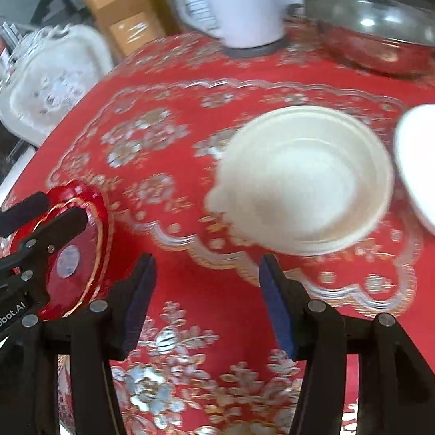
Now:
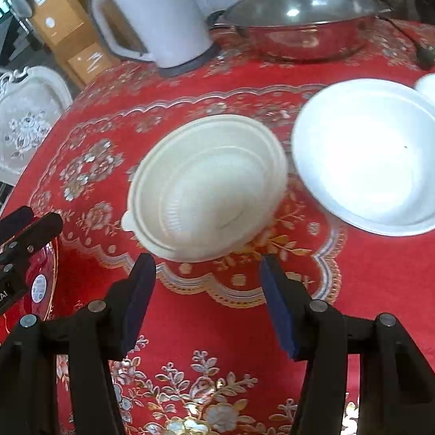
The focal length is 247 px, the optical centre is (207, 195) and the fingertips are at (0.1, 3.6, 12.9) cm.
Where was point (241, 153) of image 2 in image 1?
[336, 150]
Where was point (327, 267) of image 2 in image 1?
[404, 273]
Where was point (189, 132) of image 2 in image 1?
[283, 117]
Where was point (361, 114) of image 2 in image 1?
out of view
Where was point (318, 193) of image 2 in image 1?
[416, 203]
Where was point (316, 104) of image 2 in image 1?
[411, 120]
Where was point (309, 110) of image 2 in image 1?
[406, 124]
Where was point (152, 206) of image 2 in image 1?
[240, 187]
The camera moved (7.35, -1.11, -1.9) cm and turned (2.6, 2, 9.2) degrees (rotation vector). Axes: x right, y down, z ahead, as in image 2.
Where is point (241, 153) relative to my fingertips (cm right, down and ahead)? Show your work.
Match in image 1: (336, 150)
Lens distortion: too large to triangulate
Estimated depth ≈ 24.3 cm
Right of the camera = (x − centre x) × depth ÷ focal length = (241 − 207) × 24.3 ÷ 247 = 3.3 cm
Down from the camera = (y − centre y) × depth ÷ focal length = (153 − 195) × 24.3 ÷ 247 = -4.1 cm
Offset = (right, down, depth) − fingertips = (3.3, -4.1, 24.3) − (0.1, 3.6, 12.9) = (3.2, -7.7, 11.4) cm
If I closed now, would that point be between the fingertips? no
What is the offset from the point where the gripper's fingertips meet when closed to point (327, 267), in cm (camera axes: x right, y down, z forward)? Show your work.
Match in image 1: (404, 273)
Lens distortion: too large to triangulate
Estimated depth ≈ 17.0 cm
Right of the camera ≈ 9.2 cm
Down from the camera ≈ 5.6 cm
Offset = (right, down, depth) − fingertips = (9.2, 5.6, 17.0) − (0.1, 3.6, 12.9) = (9.1, 2.0, 4.1) cm
If I closed now, would that point be between the fingertips? no
